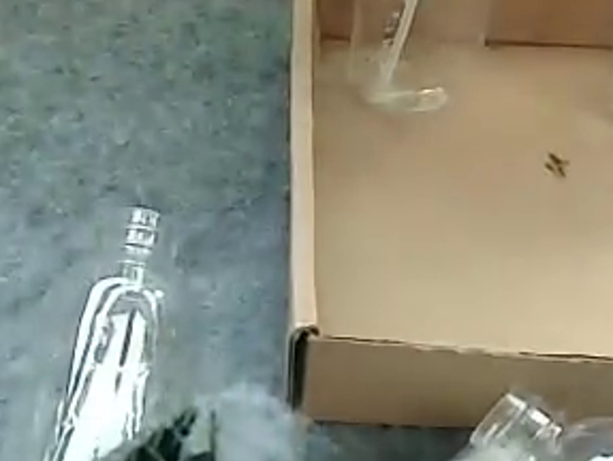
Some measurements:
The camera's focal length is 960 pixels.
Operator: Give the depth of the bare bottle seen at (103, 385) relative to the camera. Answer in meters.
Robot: 0.25 m
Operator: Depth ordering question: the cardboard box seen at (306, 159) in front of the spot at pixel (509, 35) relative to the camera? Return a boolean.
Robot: True
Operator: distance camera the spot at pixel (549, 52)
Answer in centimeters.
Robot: 34 cm
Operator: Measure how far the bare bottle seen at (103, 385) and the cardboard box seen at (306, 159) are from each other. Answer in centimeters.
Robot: 8 cm
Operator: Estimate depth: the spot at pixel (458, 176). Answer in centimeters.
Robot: 30 cm
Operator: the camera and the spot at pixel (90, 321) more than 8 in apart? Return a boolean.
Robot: True
